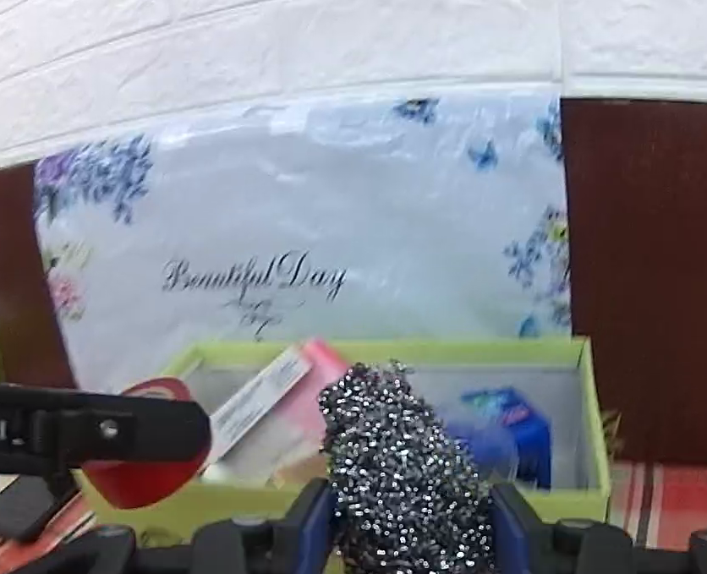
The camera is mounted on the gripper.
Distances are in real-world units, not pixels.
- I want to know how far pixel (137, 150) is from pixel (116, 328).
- The distance is about 169 mm.
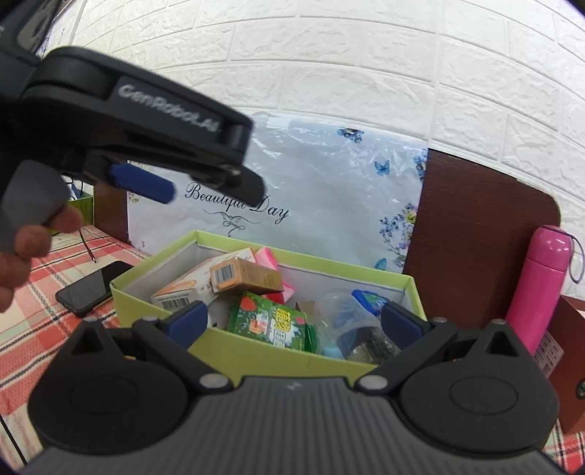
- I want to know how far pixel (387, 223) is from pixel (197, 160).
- The distance is about 261 mm.
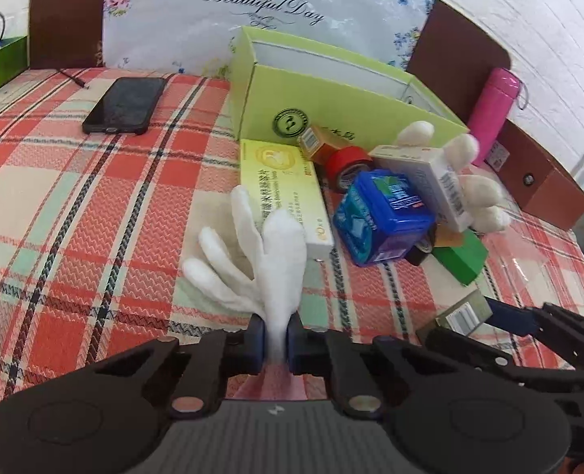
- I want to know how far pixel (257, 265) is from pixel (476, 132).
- The distance is about 505 mm.
